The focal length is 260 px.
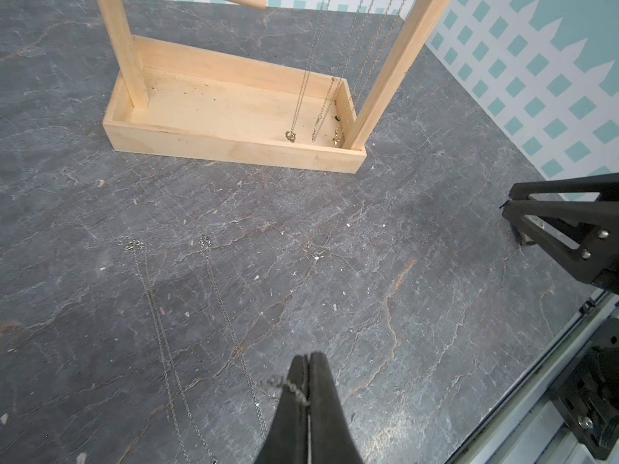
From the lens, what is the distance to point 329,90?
0.42m

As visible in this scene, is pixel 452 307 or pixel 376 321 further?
pixel 452 307

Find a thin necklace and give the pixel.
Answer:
[291,388]

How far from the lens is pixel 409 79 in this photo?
1.803 ft

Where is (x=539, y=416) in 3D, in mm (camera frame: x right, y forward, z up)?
(255, 298, -191)

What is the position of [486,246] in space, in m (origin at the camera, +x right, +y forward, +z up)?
(0.262, 0.390, -0.019)

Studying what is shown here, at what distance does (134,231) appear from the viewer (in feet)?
0.84

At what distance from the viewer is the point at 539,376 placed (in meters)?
0.32

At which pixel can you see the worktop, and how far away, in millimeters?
(50, 181), 251 millimeters

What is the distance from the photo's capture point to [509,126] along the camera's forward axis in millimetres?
621

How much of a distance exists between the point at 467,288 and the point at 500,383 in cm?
10.2

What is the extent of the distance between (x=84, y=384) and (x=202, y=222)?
0.508ft

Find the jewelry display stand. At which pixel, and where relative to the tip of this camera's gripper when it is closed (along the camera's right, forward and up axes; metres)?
(235, 150), offset (-0.088, 0.211, 0.141)

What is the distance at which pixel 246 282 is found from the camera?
0.27 metres

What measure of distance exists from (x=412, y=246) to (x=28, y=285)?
1.303ft

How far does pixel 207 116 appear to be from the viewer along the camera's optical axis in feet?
1.12

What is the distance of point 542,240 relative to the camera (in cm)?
23.6

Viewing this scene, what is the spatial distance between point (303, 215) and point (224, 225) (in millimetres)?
95

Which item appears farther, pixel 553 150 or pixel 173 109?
pixel 553 150

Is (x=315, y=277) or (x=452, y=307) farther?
(x=452, y=307)
